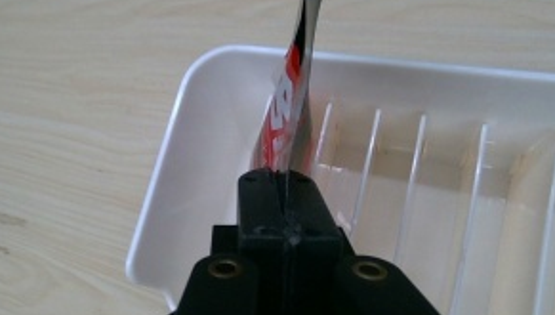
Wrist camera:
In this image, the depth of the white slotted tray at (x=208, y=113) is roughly 22.5 cm.
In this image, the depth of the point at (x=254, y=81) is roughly 22.4 cm.
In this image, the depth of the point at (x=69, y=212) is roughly 30.4 cm.
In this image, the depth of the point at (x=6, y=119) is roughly 34.6 cm.
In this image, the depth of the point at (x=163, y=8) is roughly 34.0 cm.
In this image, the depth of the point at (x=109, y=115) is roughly 32.1 cm.
